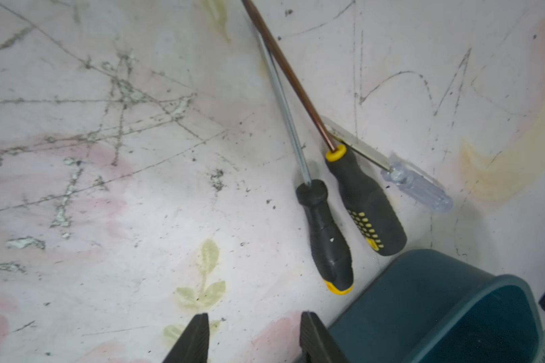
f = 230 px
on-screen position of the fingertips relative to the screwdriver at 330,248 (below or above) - Below.
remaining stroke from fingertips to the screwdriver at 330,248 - 6.4cm.
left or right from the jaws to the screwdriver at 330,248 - Right.
